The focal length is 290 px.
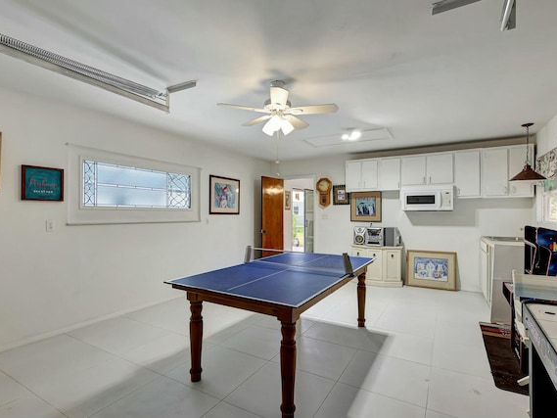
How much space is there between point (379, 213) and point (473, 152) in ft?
5.89

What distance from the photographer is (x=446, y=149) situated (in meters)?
4.96

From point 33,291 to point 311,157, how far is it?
490 cm

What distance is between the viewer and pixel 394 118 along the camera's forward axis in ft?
11.6

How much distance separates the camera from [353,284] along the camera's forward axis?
530cm

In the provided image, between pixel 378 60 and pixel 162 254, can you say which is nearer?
pixel 378 60

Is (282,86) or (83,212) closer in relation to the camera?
(282,86)

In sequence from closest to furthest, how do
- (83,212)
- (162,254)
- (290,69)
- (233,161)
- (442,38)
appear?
(442,38) → (290,69) → (83,212) → (162,254) → (233,161)

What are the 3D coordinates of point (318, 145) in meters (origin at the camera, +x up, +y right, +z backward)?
(1.10, 0.70, -4.95)

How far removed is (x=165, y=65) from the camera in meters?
2.26

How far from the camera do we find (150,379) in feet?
7.33

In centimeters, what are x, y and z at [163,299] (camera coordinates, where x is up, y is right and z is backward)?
(-132, -167, -417)

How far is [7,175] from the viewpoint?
2700 millimetres

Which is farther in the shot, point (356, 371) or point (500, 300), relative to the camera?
point (500, 300)

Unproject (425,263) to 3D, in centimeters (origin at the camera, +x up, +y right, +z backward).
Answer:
(-97, 259, -503)

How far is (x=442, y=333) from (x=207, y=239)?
3.63m

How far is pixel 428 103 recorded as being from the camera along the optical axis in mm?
3031

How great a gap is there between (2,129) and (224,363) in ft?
9.78

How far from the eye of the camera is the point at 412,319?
3.49 meters

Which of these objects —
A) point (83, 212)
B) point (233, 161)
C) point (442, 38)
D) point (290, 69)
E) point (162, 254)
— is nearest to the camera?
point (442, 38)

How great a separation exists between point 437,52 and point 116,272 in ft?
13.2

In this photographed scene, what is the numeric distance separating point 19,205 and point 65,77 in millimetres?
1323

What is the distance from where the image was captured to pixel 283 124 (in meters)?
2.69
